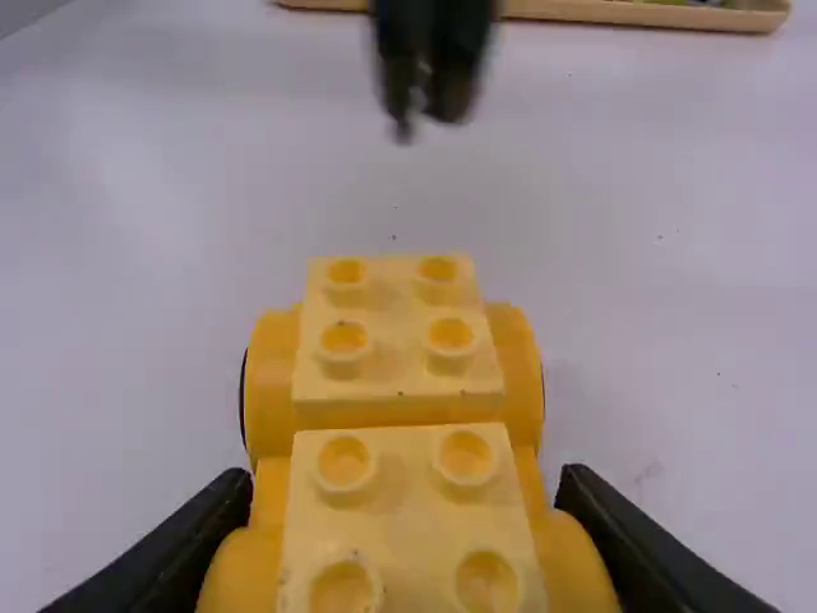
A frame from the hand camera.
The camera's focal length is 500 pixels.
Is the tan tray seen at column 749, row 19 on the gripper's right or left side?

Right

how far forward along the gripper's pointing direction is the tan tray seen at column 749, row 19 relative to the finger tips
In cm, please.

33.1 centimeters

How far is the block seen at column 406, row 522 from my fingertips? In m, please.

0.034 meters

